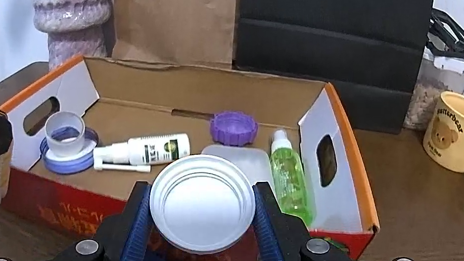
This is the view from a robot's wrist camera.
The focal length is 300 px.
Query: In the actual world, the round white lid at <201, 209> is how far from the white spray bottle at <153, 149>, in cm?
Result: About 18.0 cm
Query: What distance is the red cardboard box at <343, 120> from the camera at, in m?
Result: About 0.258 m
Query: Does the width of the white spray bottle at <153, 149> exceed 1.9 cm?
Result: Yep
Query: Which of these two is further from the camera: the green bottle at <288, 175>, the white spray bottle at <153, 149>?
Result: The white spray bottle
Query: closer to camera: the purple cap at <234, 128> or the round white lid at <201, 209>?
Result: The round white lid
